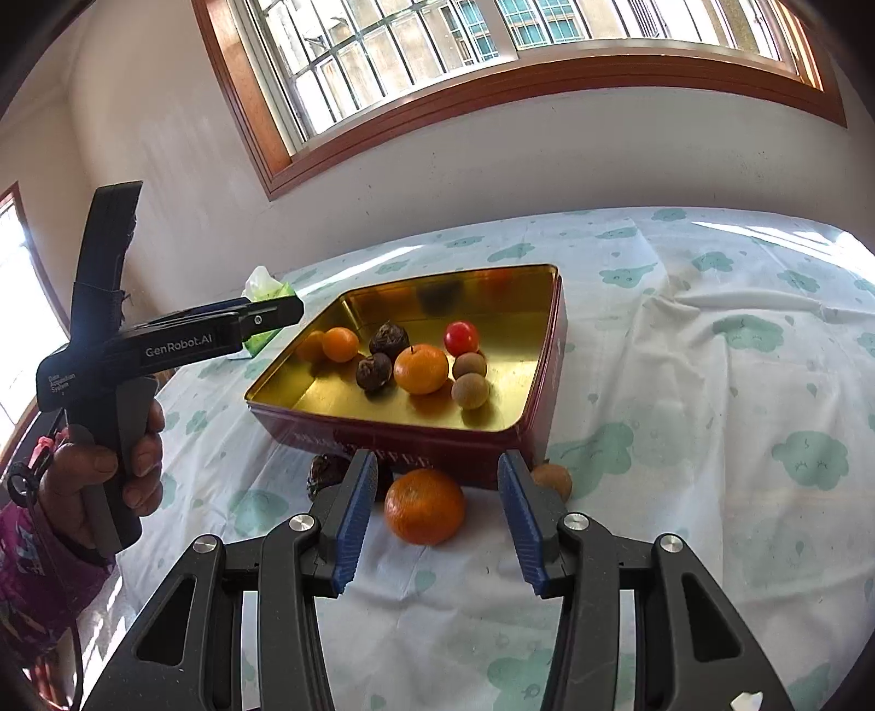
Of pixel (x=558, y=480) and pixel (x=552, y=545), pixel (x=558, y=480) is lower.
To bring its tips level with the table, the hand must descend 2 in.
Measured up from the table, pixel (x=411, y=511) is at 1 in.
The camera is 6 in above the table.
